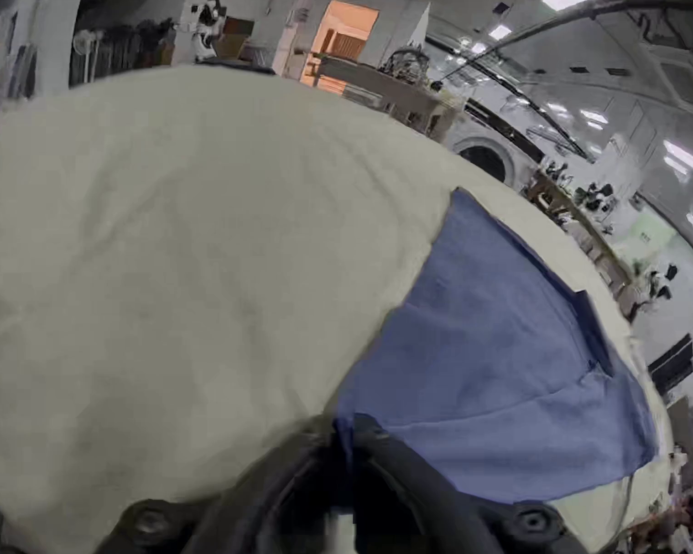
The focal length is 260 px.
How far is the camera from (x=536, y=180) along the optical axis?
1321 mm

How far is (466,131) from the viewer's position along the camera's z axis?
1228 mm

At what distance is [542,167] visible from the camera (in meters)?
1.236

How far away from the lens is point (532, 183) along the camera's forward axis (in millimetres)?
1346

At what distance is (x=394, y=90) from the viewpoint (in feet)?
4.081

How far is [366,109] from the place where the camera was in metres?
0.788

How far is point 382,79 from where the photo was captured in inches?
46.90

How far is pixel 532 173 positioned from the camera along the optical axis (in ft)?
4.096
